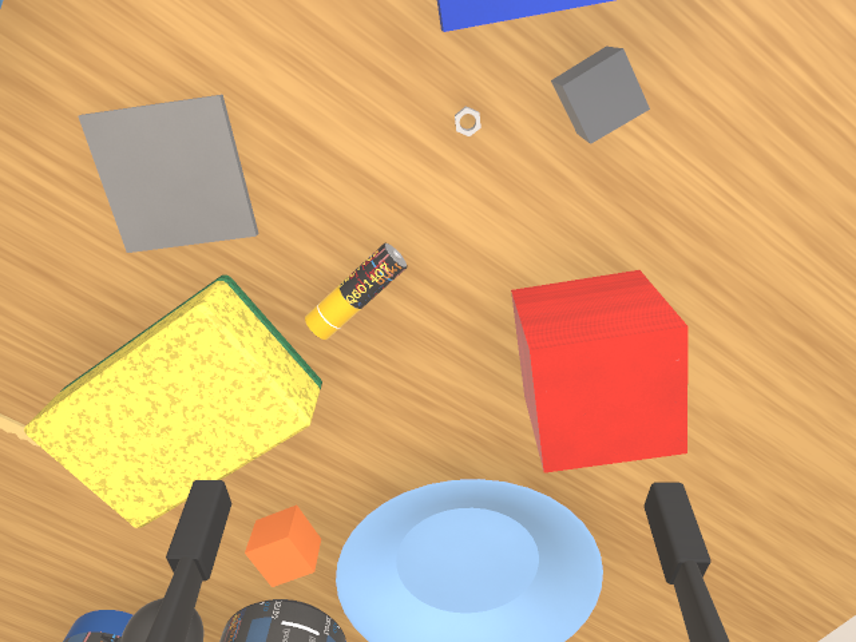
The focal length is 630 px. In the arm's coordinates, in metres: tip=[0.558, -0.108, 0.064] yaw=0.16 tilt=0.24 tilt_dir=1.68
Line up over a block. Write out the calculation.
Block: pixel (602, 371)
Going straight down, the gripper lands at: (432, 264)
Error right in the image ≈ 0.062 m
Error up in the image ≈ -0.021 m
Image right, in the arm's axes = (cos(yaw), sin(yaw)) = (cos(0.16), sin(0.16)) = (0.987, 0.159)
Image up, in the arm's axes = (-sin(yaw), cos(yaw)) = (-0.159, 0.987)
Move = error right · image right + error up · image up = 0.062 · (0.987, 0.159) + (-0.021) · (-0.159, 0.987) = (0.065, -0.011) m
Goal = tip + move = (0.558, -0.108) + (0.065, -0.011) = (0.623, -0.119) m
Distance to move = √(0.065² + (-0.011)²) = 0.066 m
Already lined up (within 0.02 m)? 0.066 ≥ 0.02, so no
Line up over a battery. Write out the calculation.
Battery: pixel (356, 292)
Going straight down, the gripper lands at: (432, 264)
Error right in the image ≈ -0.033 m
Error up in the image ≈ -0.007 m
Image right, in the arm's axes = (cos(yaw), sin(yaw)) = (cos(0.16), sin(0.16)) = (0.987, 0.159)
Image up, in the arm's axes = (-sin(yaw), cos(yaw)) = (-0.159, 0.987)
Move = error right · image right + error up · image up = -0.033 · (0.987, 0.159) + (-0.007) · (-0.159, 0.987) = (-0.031, -0.012) m
Goal = tip + move = (0.558, -0.108) + (-0.031, -0.012) = (0.527, -0.120) m
Distance to move = √((-0.031)² + (-0.012)²) = 0.033 m
Already lined up (within 0.02 m)? 0.033 ≥ 0.02, so no
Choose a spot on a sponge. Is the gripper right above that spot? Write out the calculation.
Sponge: pixel (179, 404)
Going straight down, the gripper lands at: (432, 264)
Error right in the image ≈ -0.107 m
Error up in the image ≈ -0.050 m
Image right, in the arm's axes = (cos(yaw), sin(yaw)) = (cos(0.16), sin(0.16)) = (0.987, 0.159)
Image up, in the arm's axes = (-sin(yaw), cos(yaw)) = (-0.159, 0.987)
Move = error right · image right + error up · image up = -0.107 · (0.987, 0.159) + (-0.050) · (-0.159, 0.987) = (-0.098, -0.066) m
Goal = tip + move = (0.558, -0.108) + (-0.098, -0.066) = (0.460, -0.174) m
Distance to move = √((-0.098)² + (-0.066)²) = 0.118 m
Lined up (within 0.02 m)? 0.118 ≥ 0.02, so no
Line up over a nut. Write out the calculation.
Nut: pixel (467, 130)
Going straight down, the gripper lands at: (432, 264)
Error right in the image ≈ 0.013 m
Error up in the image ≈ 0.058 m
Image right, in the arm's axes = (cos(yaw), sin(yaw)) = (cos(0.16), sin(0.16)) = (0.987, 0.159)
Image up, in the arm's axes = (-sin(yaw), cos(yaw)) = (-0.159, 0.987)
Move = error right · image right + error up · image up = 0.013 · (0.987, 0.159) + 0.058 · (-0.159, 0.987) = (0.004, 0.059) m
Goal = tip + move = (0.558, -0.108) + (0.004, 0.059) = (0.562, -0.049) m
Distance to move = √(0.004² + 0.059²) = 0.059 m
Already lined up (within 0.02 m)? 0.059 ≥ 0.02, so no
